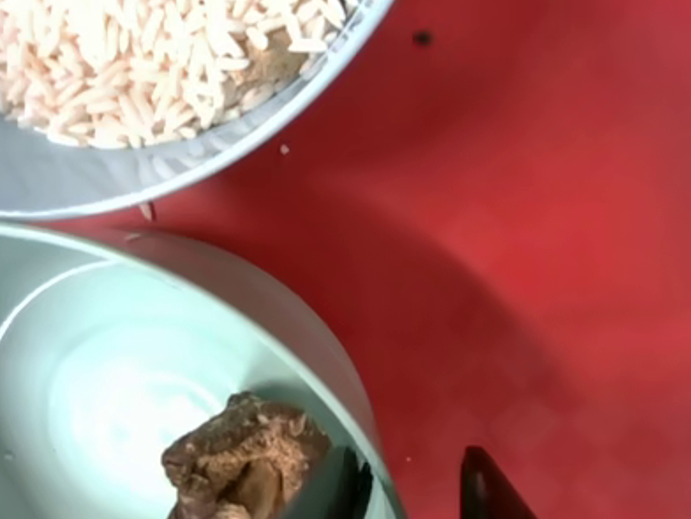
What's the range from the camera to the brown food scrap at (230, 482)?
about 4.6 inches
Where along the depth axis is the pale green bowl at (59, 394), counting from the camera?
about 5.4 inches
Estimate how far from the lens point (224, 429) is.
about 4.6 inches
distance from camera to point (457, 426)?
about 5.1 inches
How far does the camera sit from point (318, 193)?
about 4.8 inches
What's the camera depth reading for point (536, 18)?
about 4.2 inches
Please tell me the depth of point (83, 124) as seen from the camera.
about 4.2 inches
How far do you reckon the brown food scrap at (230, 482) is from point (318, 193)?
about 2.4 inches
